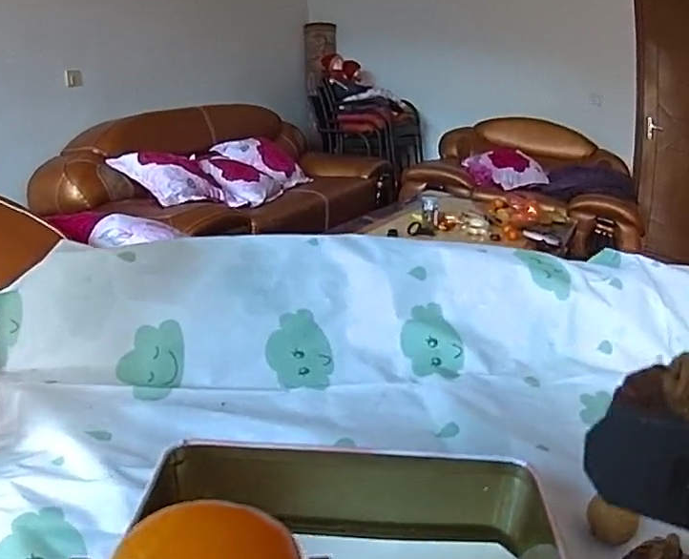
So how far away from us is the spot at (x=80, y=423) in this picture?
roughly 28.6 centimetres

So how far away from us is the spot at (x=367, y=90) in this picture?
roughly 421.5 centimetres

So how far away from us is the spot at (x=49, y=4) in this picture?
roughly 240.7 centimetres

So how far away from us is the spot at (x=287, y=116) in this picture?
roughly 434.4 centimetres

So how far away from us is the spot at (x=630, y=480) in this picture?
roughly 9.6 centimetres

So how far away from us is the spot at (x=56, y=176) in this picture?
roughly 235.7 centimetres

